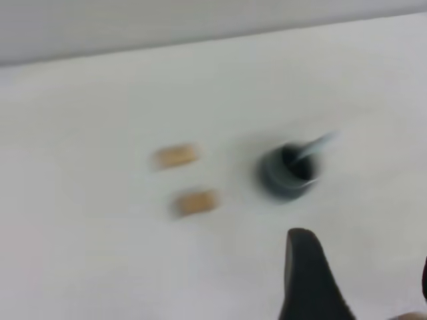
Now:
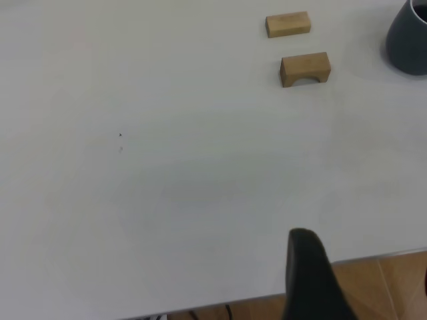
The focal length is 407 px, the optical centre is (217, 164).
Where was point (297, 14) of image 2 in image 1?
[185, 147]
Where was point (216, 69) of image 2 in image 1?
[117, 205]
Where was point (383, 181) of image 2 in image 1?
[263, 299]
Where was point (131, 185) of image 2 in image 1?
out of view
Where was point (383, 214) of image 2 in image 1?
out of view
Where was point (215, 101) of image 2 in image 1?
[119, 239]
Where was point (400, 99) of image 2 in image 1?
[272, 221]
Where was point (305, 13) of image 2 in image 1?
[192, 145]
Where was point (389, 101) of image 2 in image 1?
[264, 224]
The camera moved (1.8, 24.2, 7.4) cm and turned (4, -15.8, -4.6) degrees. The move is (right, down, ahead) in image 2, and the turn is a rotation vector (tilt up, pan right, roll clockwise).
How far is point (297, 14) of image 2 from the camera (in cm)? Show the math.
Match in image 1: (185, 147)
Lens distortion: small
With the camera's turn undone = (185, 147) rotated by (-4, 15.8, 4.6) degrees = (299, 178)
Parallax in y = 178 − 14 = 164 px
Pixels from centre = 178 − 164 = 14 px
Depth = (focal length × move down − pixels from centre × move ahead) ÷ parallax = (407 × 24.2 − 14 × 7.4) ÷ 164 = (9849.4 − 103.6) ÷ 164 = 9745.8 ÷ 164 = 59.4 cm
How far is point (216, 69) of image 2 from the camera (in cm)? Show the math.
Match in image 1: (117, 205)
Lens distortion: small
With the camera's turn undone = (117, 205) rotated by (-4, 15.8, 4.6) degrees = (227, 229)
Parallax in y = 229 − 69 = 160 px
Pixels from centre = 229 − 164 = 65 px
Depth = (focal length × move down − pixels from centre × move ahead) ÷ parallax = (407 × 24.2 − 65 × 7.4) ÷ 160 = (9849.4 − 481) ÷ 160 = 9368.4 ÷ 160 = 58.6 cm
